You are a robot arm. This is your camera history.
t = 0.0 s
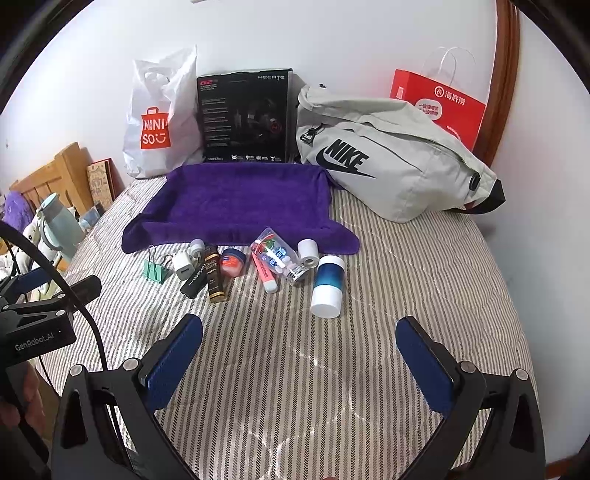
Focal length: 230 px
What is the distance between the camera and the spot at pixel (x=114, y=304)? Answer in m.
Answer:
0.253
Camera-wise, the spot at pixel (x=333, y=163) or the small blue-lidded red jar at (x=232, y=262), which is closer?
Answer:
small blue-lidded red jar at (x=232, y=262)
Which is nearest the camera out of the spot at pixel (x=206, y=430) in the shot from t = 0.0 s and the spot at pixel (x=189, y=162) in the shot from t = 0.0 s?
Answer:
spot at pixel (x=206, y=430) in the shot from t = 0.0 s
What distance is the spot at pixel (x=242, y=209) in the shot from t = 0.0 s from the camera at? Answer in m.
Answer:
0.398
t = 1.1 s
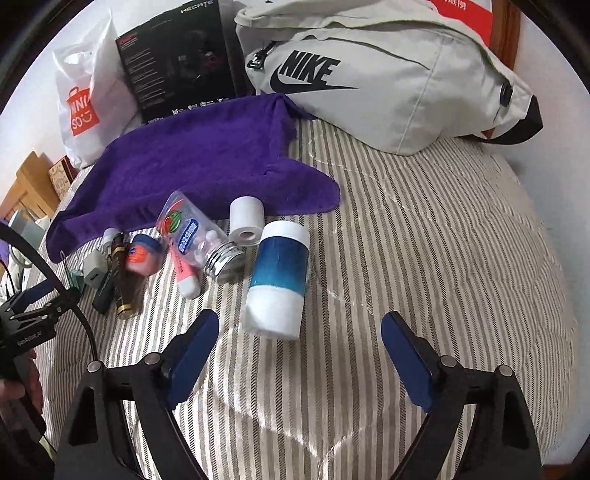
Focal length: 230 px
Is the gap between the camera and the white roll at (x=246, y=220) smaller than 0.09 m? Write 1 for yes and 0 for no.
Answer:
0
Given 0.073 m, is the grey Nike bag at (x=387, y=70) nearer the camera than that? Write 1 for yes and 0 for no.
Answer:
0
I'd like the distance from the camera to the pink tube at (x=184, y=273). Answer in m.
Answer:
0.163
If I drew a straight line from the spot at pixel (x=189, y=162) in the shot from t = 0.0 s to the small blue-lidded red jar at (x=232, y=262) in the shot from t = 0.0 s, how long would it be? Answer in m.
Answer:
0.364
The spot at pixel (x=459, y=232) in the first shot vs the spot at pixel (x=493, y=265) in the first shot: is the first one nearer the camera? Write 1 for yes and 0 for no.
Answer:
0
